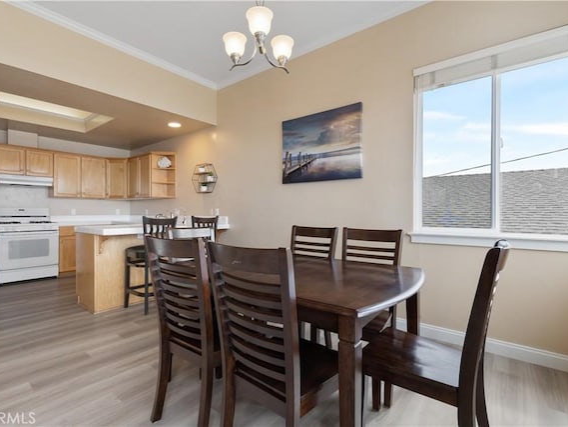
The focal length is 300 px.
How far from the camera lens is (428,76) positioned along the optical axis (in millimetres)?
2621

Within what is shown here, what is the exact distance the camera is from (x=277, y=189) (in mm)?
3692

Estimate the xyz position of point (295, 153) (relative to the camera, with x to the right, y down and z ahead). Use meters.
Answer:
(0.13, -0.69, 3.46)

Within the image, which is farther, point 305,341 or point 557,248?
point 557,248

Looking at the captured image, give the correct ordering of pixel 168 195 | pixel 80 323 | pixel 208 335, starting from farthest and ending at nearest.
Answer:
pixel 168 195 → pixel 80 323 → pixel 208 335

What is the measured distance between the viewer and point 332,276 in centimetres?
161

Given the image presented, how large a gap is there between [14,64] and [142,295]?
2.43 meters

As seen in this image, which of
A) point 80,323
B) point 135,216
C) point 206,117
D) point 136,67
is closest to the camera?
point 80,323

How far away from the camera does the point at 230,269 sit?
1.16 m

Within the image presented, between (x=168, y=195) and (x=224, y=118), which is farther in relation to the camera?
(x=168, y=195)

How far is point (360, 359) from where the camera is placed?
3.78 feet

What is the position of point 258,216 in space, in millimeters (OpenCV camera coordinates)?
(-342, 38, 3906)

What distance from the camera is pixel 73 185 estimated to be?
5275 millimetres

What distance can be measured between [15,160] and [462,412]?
620cm

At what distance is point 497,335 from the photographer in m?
2.38

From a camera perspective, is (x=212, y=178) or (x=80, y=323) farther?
(x=212, y=178)

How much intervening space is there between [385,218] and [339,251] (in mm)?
607

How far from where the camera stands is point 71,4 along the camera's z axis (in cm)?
261

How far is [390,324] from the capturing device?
1953mm

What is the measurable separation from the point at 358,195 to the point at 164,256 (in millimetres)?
2092

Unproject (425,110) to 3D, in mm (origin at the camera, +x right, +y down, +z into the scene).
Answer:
(1260, -917, 2713)

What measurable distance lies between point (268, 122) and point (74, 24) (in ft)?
7.12

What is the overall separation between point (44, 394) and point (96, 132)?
4.31 metres
